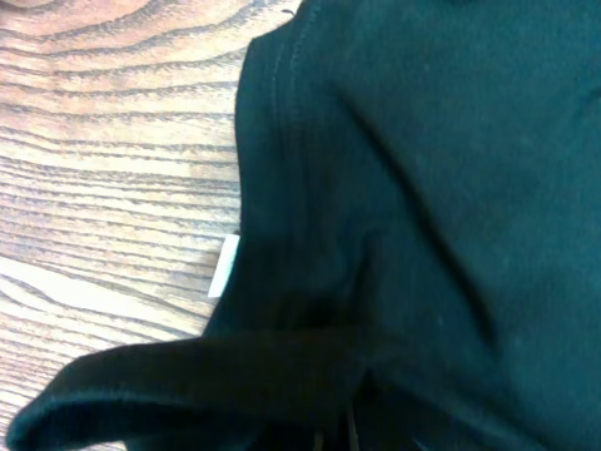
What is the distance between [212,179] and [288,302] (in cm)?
5.5

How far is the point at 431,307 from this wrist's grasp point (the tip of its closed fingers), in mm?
66

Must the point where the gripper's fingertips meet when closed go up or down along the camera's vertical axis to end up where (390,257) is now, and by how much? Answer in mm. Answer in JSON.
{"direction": "up", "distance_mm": 22}

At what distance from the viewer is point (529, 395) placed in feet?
0.470

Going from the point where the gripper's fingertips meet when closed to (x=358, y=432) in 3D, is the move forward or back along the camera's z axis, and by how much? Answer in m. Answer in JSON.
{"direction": "back", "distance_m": 0.036}

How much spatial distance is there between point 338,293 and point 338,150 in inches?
2.07

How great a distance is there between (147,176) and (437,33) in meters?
0.121

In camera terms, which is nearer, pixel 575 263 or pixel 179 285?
pixel 575 263

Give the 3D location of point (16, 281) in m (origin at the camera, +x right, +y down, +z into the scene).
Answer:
(-0.115, 0.023, 0.176)

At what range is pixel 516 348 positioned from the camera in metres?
0.142

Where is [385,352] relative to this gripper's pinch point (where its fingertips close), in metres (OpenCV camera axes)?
(0.023, 0.013, 0.054)

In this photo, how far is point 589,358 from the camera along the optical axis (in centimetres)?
13.8

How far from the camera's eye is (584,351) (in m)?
0.138

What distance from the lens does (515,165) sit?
139 millimetres

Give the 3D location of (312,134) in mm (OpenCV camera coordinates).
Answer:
(5, -33, 149)

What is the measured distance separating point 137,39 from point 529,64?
0.145 meters

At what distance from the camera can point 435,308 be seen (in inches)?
5.79

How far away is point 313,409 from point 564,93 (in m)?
0.137

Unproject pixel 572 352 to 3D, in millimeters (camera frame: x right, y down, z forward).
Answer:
(99, 47, 139)

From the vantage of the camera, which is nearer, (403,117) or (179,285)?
(403,117)

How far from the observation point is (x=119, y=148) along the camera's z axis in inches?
6.50

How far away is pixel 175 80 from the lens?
15.9 cm

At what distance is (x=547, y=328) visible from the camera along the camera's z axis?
0.140 metres

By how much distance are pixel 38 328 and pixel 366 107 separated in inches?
6.30

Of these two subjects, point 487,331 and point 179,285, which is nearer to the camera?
point 487,331
